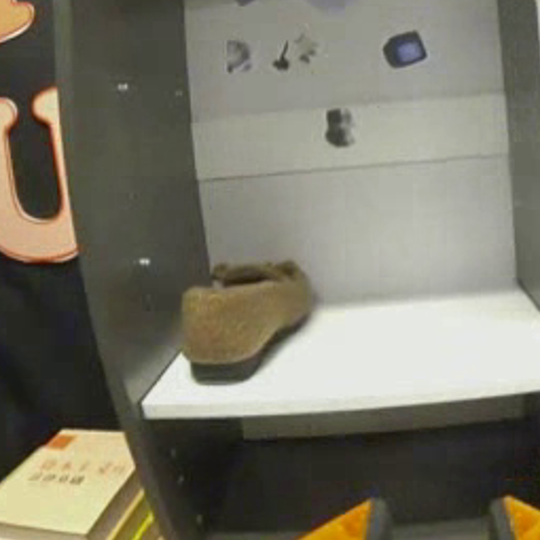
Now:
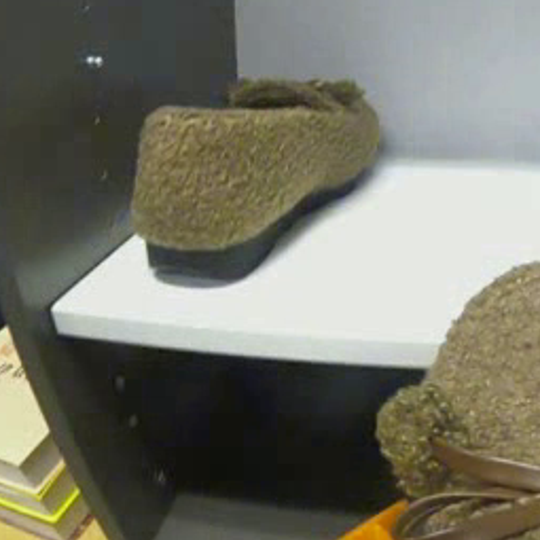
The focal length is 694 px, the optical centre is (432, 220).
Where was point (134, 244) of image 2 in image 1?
[181, 363]
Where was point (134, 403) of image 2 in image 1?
[182, 467]
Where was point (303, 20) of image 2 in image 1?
[250, 219]
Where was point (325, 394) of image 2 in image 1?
[297, 468]
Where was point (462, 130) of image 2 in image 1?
[362, 283]
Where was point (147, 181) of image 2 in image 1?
[192, 327]
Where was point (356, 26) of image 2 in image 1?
[285, 221]
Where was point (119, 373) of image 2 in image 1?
[172, 447]
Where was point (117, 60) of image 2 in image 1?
[153, 256]
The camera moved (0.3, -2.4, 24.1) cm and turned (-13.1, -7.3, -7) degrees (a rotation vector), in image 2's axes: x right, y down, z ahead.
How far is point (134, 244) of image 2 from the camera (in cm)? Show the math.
In image 1: (181, 363)
Lens distortion: too large to triangulate
Depth ≈ 33.1 cm
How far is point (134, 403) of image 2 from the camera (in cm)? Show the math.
In image 1: (182, 467)
Lens distortion: too large to triangulate
Depth ≈ 33.9 cm
